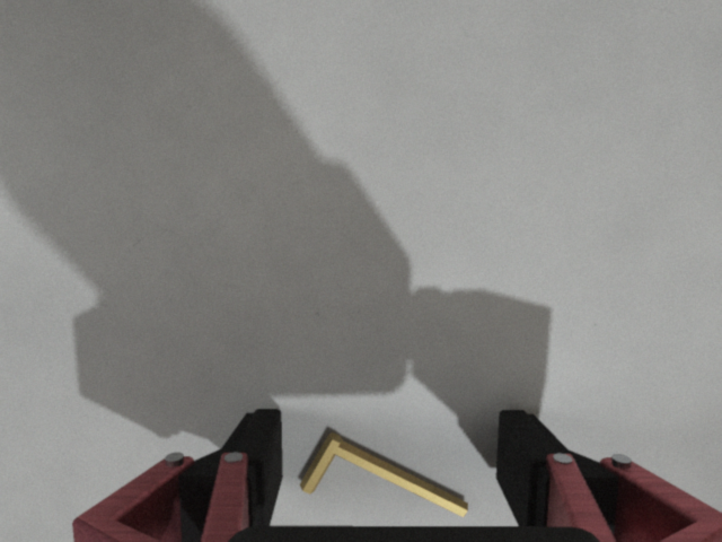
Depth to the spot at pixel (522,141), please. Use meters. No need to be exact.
Roughly 0.15 m from the viewpoint.
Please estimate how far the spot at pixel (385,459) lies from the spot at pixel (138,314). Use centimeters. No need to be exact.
About 9 cm apart.
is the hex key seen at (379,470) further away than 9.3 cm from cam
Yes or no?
yes
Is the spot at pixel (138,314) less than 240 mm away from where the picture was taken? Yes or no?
yes
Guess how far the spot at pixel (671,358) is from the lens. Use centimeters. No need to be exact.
The spot at pixel (671,358) sits about 16 cm away.
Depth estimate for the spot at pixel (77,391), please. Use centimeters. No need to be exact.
About 16 cm.
